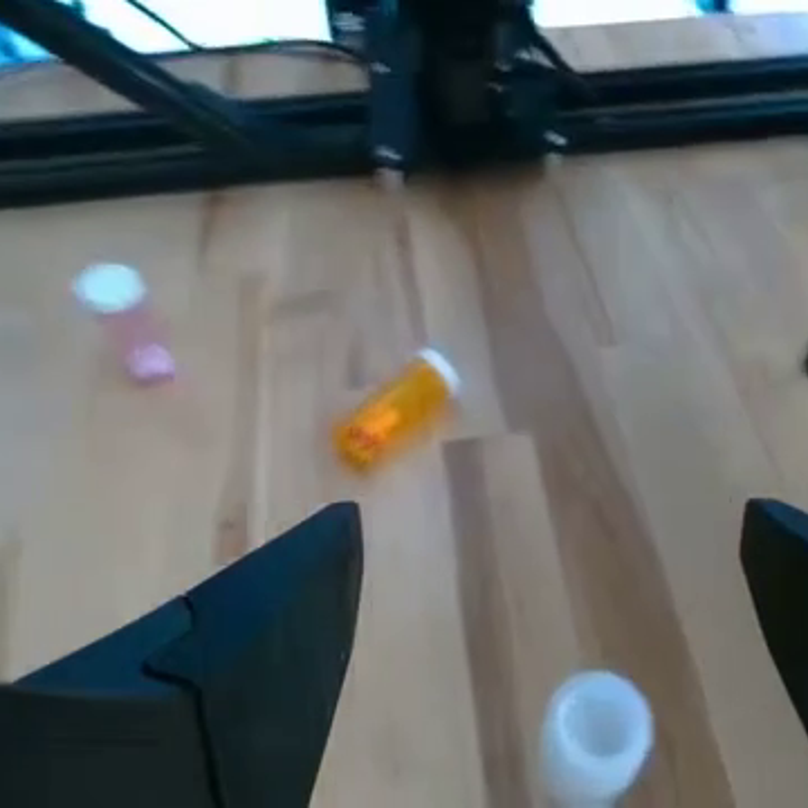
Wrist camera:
Query: Set the gripper width for the orange bottle at [407, 402]: how wide is it?
Result: The span of the orange bottle at [407, 402] from edge to edge is 2.7 cm.
Query: Estimate depth: the orange bottle at [407, 402].
Result: Relative to the camera, the orange bottle at [407, 402] sits at a depth of 34.6 cm.
Query: Now determine: the pink bottle at [108, 288] or the white bottle at [598, 732], which is farther from the camera?
Result: Of the two, the pink bottle at [108, 288] and the white bottle at [598, 732], the farther is the pink bottle.
Query: how long is the orange bottle at [407, 402] actually, not in the image
Result: The object referred to as the orange bottle at [407, 402] is roughly 6.6 cm long.
Query: How far is the orange bottle at [407, 402] away from the white bottle at [598, 732]?
Result: The real-world distance between the orange bottle at [407, 402] and the white bottle at [598, 732] is approximately 18.0 cm.
